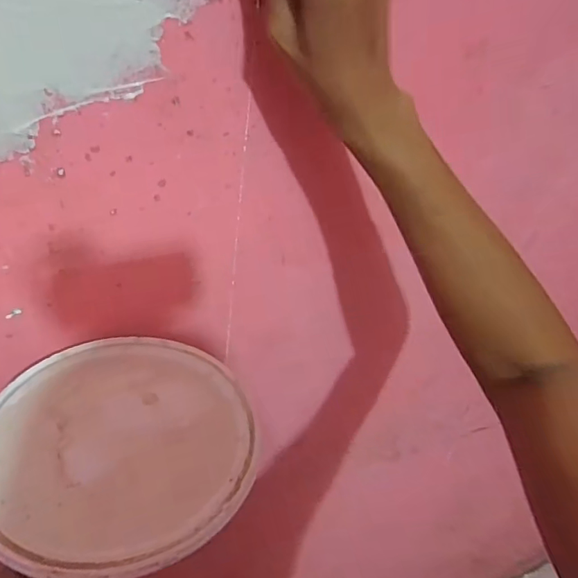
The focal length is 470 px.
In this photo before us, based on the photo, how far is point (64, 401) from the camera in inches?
12.47

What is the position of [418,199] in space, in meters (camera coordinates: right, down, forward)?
(0.083, -0.059, 0.315)

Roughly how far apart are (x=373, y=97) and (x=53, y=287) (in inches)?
10.30

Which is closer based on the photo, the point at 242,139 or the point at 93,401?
the point at 93,401

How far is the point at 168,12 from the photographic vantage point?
283 millimetres

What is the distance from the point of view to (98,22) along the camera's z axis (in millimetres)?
269

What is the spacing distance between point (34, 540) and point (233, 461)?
0.116 m

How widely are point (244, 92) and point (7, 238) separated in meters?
0.196

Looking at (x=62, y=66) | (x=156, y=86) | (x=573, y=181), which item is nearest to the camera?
(x=62, y=66)

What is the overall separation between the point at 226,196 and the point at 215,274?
0.072 metres

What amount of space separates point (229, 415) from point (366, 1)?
26.5cm

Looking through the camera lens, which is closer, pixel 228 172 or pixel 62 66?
pixel 62 66

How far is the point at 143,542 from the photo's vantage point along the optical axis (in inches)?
9.85

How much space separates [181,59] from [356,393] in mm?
498

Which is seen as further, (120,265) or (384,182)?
(120,265)

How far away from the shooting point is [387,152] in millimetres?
301

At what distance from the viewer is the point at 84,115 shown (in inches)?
11.49

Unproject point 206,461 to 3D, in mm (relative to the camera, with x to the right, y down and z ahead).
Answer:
(-54, 109, 301)

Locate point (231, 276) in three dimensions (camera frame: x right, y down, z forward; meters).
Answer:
(-0.052, -0.011, 0.418)

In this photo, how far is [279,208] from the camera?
405 mm

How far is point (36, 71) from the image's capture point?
10.50 inches

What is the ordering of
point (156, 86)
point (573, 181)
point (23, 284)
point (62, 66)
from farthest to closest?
1. point (573, 181)
2. point (23, 284)
3. point (156, 86)
4. point (62, 66)

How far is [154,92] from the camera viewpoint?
0.304m
